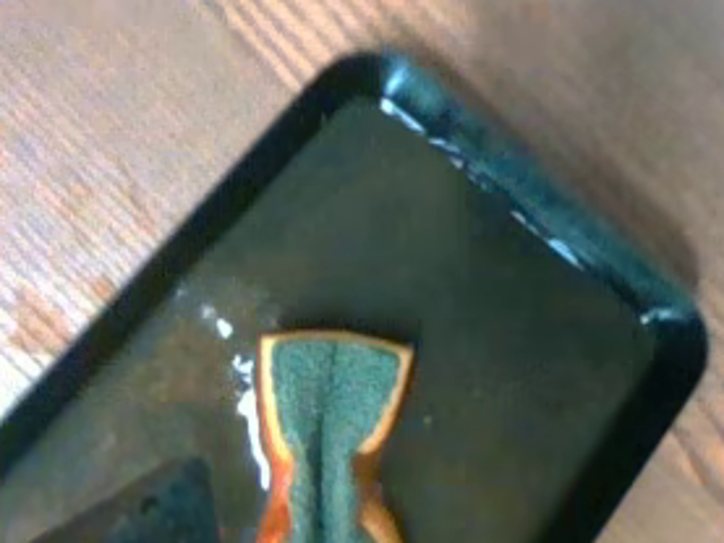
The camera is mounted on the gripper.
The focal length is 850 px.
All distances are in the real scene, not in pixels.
**Question:** Measure how far pixel (294, 189) and pixel (505, 471) are from each other.
**Answer:** 14.2 centimeters.

**Question:** How far is pixel (505, 471) from me, looking through this camera?
**Answer:** 34.8 centimeters.

**Question:** Let me know the depth of pixel (654, 484).
**Answer:** 35.4 centimeters.

